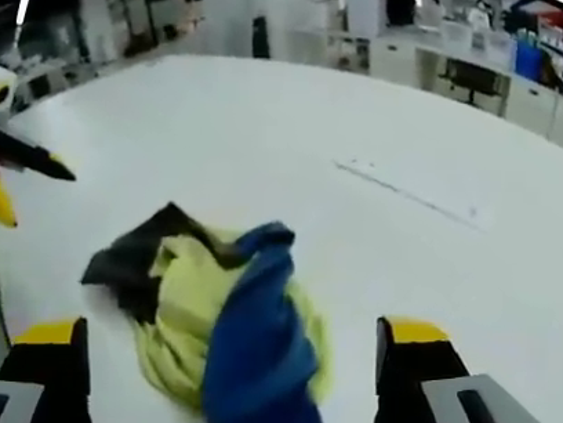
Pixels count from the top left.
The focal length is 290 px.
The z-distance from the camera to the surface at <364, 373> is 0.8 ft.
The surface at <155, 353> is at a depth of 0.8 ft.
From the viewpoint of this photo, the surface at <269, 17> is 7.8 ft away.
Judging by eye, the surface at <364, 317> is 0.9 ft from the camera.
Looking through the camera, the surface at <90, 28> is about 13.0 ft away.
Seen from the camera, the surface at <221, 36> lies at a depth of 9.2 ft.
The z-distance from the camera to the surface at <273, 40> is 8.3 ft.
